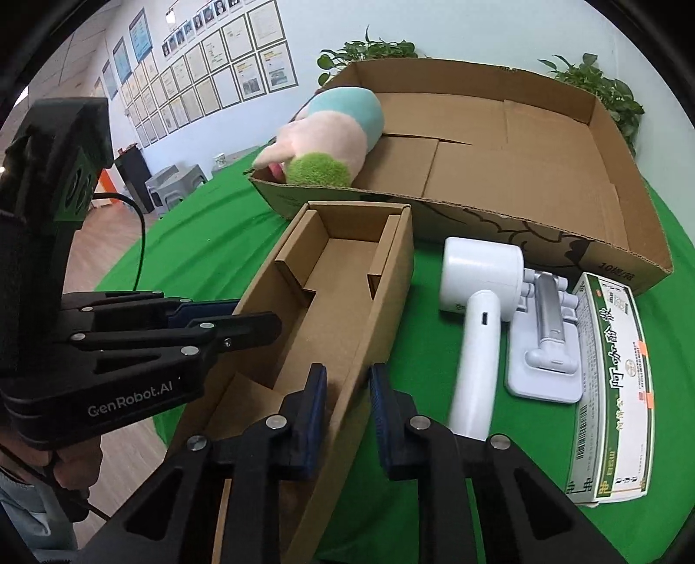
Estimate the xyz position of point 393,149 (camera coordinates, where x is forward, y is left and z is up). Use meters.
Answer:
(0.317, -0.062, 0.205)

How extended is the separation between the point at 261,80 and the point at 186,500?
190.9cm

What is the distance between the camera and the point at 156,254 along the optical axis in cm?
34.7

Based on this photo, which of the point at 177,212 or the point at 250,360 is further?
the point at 177,212

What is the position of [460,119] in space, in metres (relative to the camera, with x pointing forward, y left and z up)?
(0.325, -0.180, 0.290)

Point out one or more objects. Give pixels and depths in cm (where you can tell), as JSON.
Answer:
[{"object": "white phone stand", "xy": [547, 343], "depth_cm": 14.9}, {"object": "white hair dryer", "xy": [478, 304], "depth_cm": 16.1}, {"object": "green-and-white medicine carton", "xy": [617, 391]}, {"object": "long narrow cardboard box", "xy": [330, 295], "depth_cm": 17.3}, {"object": "large shallow cardboard tray", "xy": [521, 174], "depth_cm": 25.9}]

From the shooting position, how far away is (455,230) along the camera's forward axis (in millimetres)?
210

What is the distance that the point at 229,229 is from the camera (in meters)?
0.335

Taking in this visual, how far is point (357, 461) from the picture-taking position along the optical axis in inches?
5.58

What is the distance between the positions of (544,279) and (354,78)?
18.32 inches

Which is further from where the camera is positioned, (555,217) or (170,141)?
(170,141)

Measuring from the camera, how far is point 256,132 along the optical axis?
5.024ft

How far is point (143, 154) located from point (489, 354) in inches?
148.49

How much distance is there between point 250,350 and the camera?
15.1cm

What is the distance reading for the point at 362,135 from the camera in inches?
10.09

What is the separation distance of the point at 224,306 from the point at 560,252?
0.259 m

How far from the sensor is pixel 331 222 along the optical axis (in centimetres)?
19.0

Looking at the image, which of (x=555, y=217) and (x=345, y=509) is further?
(x=555, y=217)
